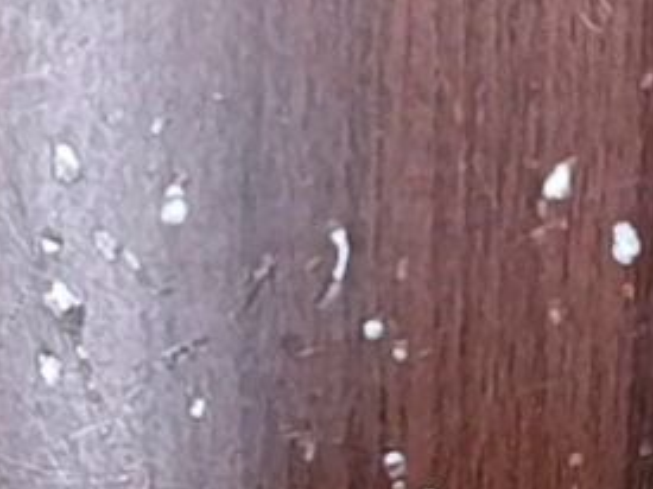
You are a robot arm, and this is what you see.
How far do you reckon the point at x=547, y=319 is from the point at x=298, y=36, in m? 0.040 m
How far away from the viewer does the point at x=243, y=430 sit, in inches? 3.4 in
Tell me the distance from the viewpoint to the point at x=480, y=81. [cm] 8.1 cm
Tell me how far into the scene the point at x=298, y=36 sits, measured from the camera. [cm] 8.2 cm
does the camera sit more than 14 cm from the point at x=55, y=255 no
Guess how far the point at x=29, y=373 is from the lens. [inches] 3.5 in
